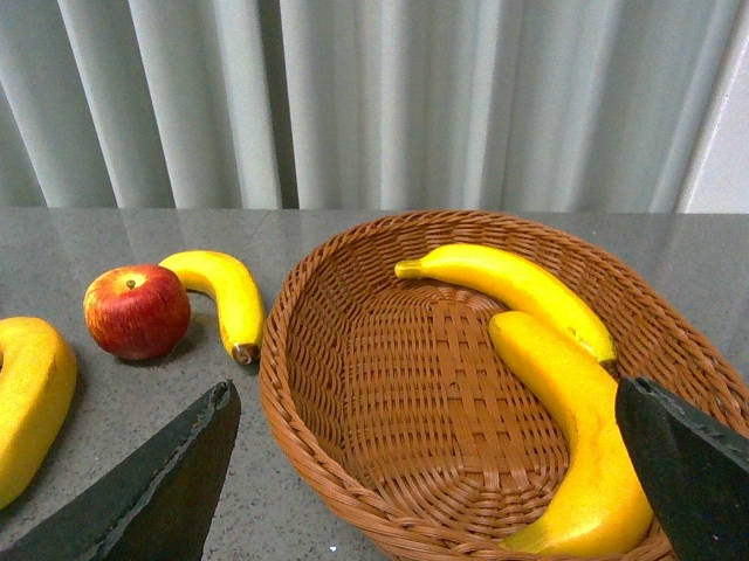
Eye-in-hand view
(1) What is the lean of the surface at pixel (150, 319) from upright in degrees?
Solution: 16
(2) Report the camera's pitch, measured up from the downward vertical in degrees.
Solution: 61
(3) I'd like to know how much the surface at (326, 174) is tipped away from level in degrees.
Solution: 88
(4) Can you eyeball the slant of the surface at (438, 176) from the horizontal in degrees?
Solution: 89
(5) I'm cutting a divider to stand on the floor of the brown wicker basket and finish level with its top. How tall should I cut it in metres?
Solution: 0.057
